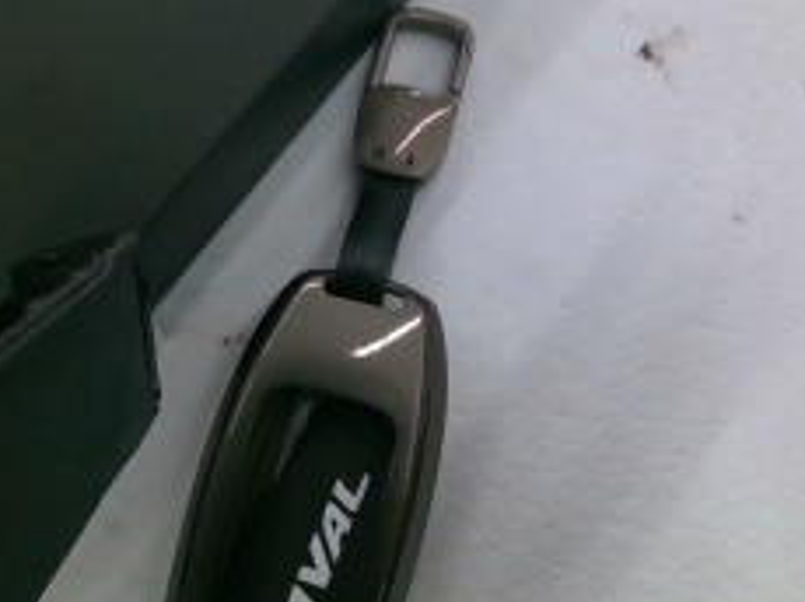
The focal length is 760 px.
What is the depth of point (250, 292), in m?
0.159
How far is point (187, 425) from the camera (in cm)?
15.0
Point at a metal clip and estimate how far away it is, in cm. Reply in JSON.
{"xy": [404, 117], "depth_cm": 16.3}
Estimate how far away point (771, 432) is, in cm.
15.4
